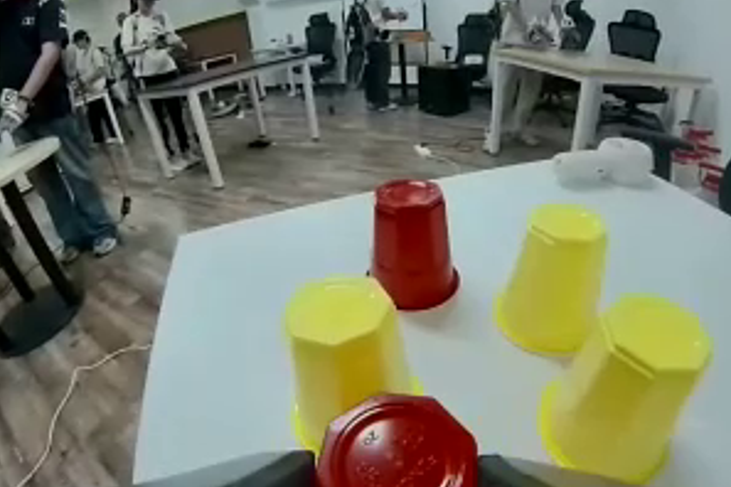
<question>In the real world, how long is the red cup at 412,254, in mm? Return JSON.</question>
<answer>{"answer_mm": 89}</answer>
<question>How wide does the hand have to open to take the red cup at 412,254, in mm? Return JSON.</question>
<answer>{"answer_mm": 52}</answer>
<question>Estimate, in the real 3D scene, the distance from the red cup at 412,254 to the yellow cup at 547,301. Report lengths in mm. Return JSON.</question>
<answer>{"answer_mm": 91}</answer>
